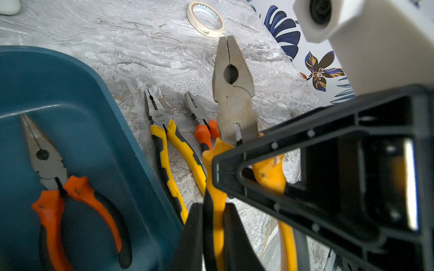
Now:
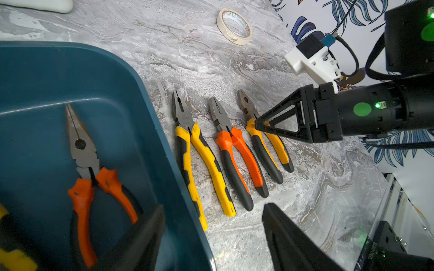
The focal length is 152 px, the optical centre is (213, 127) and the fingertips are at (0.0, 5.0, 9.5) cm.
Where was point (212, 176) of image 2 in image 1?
[192, 170]
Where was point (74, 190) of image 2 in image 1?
[39, 203]
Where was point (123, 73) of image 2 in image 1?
[82, 74]
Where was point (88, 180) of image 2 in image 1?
[55, 191]
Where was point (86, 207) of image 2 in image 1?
[55, 219]
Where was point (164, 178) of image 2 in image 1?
[138, 178]
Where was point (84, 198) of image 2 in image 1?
[52, 209]
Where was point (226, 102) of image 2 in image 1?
[202, 96]
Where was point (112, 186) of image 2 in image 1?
[82, 194]
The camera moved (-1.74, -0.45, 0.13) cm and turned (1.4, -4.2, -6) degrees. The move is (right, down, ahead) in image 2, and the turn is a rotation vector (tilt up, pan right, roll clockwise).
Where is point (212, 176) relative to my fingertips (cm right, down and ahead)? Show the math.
Same point in image 1: (192, 170)
Lens distortion: small
Corrected for the turn = (192, 170) rotated by (-1.4, 4.2, 6) degrees = (199, 172)
Disparity in x = 199 - 212 = -13 px
Pixels from centre = 199 - 213 = -14 px
Depth = (focal length × move right - pixels from centre × move ahead) / disparity = (152 × (-1.74) - (-14) × 0.13) / (-13) = (-264.48 - (-1.82)) / (-13) = -262.66 / (-13) = 20.2 cm
Right of the camera ≈ -0.2 cm
Down from the camera ≈ 6.1 cm
From the fingertips = (right, down, depth) - fingertips = (-0.2, 6.1, 20.2) - (0.0, 5.0, 9.5) = (-0.2, 1.1, 10.7) cm
Is that point where the fingertips would close? no
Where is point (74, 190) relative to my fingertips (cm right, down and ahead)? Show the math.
Same point in image 1: (39, 203)
Lens distortion: small
Corrected for the turn = (39, 203) rotated by (-1.4, 4.2, 6) degrees = (55, 185)
Disparity in x = 55 - 74 = -19 px
Pixels from centre = 55 - 213 = -158 px
Depth = (focal length × move right - pixels from centre × move ahead) / disparity = (152 × (-1.74) - (-158) × 0.13) / (-19) = (-264.48 - (-20.54)) / (-19) = -243.94 / (-19) = 12.8 cm
Right of the camera ≈ -11.7 cm
Down from the camera ≈ 5.0 cm
From the fingertips = (right, down, depth) - fingertips = (-11.7, 5.0, 12.8) - (0.0, 5.0, 9.5) = (-11.7, 0.0, 3.3) cm
Is that point where the fingertips would close? no
